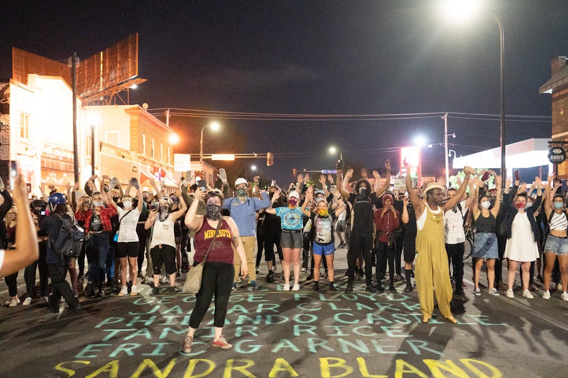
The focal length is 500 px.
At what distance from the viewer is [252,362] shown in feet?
17.6

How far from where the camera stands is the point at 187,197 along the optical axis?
27.1 feet

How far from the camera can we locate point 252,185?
435 inches

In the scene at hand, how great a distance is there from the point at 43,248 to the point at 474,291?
25.6ft

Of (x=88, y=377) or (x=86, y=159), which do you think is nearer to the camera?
(x=88, y=377)

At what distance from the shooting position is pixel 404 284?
10284 mm

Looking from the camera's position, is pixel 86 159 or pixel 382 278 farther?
pixel 86 159

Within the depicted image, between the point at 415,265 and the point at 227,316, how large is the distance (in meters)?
2.97

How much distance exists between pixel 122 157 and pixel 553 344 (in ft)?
113

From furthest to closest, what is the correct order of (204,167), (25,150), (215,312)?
1. (204,167)
2. (25,150)
3. (215,312)

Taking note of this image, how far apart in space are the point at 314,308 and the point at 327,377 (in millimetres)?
3196

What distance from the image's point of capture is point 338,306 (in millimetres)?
8220

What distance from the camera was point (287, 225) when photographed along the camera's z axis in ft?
31.5

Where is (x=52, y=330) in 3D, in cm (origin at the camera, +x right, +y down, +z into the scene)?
(-316, 194, 688)

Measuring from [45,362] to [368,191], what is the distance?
6260 mm

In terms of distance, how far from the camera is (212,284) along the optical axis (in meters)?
5.86

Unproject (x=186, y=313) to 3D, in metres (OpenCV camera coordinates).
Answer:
(-1.53, 1.96, 7.85)

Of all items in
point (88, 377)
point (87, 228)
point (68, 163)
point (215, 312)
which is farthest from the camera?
point (68, 163)

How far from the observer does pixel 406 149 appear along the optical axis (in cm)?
6626

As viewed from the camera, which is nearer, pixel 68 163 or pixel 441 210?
pixel 441 210

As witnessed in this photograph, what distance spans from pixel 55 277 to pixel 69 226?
32.4 inches

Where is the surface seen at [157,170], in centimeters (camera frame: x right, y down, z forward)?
(-1038, -146, 4159)

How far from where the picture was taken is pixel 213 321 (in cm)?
659
